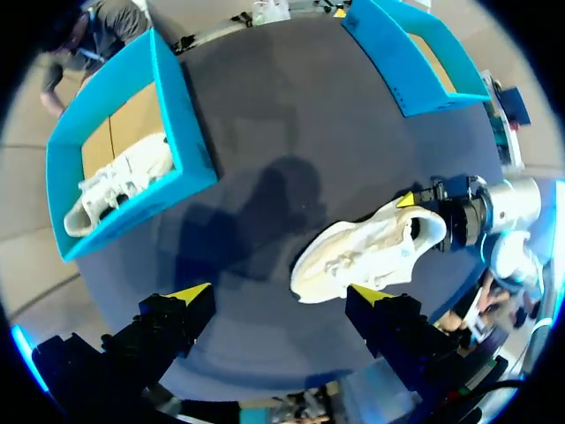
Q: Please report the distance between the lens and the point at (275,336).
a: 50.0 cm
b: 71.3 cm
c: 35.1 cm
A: c
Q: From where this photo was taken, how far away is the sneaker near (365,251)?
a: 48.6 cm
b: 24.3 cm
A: b
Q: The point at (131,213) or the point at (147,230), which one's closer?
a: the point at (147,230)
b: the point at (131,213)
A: b
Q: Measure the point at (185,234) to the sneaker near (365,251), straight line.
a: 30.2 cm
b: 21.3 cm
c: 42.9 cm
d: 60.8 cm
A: a
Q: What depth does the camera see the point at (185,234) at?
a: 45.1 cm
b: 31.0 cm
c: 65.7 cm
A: b
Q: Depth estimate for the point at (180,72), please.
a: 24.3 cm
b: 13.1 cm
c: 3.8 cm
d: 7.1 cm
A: a
